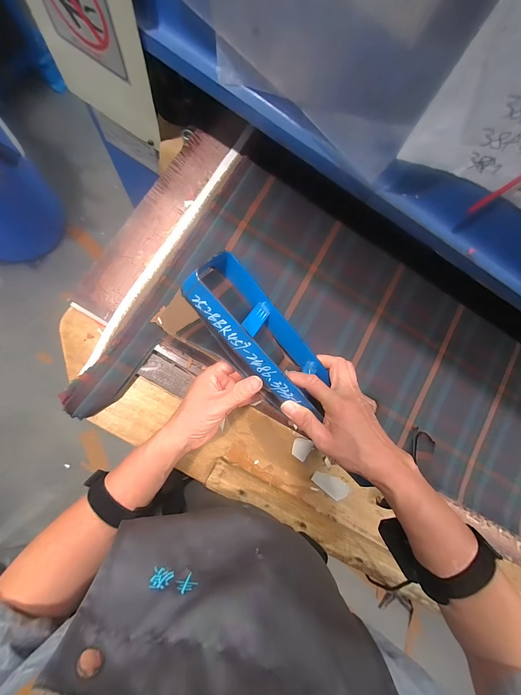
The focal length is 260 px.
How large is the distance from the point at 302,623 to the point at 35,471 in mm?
1470

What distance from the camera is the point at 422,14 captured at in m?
0.220

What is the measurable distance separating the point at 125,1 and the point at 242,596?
24.41 inches

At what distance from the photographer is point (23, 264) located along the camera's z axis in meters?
1.290

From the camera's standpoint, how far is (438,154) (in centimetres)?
29.0

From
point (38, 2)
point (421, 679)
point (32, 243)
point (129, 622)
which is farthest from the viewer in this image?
point (32, 243)

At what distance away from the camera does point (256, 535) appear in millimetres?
278

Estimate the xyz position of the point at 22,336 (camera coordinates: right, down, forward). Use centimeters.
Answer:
(-121.5, -5.9, 134.7)

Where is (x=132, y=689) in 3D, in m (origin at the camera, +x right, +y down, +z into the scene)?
(-0.072, 0.191, 0.148)

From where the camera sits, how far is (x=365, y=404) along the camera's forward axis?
32.3 cm

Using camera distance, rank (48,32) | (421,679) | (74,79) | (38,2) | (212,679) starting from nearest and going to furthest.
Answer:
(212,679) → (421,679) → (38,2) → (48,32) → (74,79)

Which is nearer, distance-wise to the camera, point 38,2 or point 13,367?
point 38,2

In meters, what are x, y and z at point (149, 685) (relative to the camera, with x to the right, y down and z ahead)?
(-0.063, 0.191, 0.149)

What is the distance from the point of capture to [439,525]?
0.273 m

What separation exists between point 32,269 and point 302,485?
1613 millimetres

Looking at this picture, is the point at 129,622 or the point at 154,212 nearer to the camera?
the point at 129,622

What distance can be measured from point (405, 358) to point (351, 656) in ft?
1.255

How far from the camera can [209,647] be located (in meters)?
0.175

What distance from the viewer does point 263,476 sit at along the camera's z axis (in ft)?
1.401

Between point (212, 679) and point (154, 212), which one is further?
point (154, 212)

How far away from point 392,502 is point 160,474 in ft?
0.861

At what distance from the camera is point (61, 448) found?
1.217 metres

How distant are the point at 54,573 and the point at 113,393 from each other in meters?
0.205
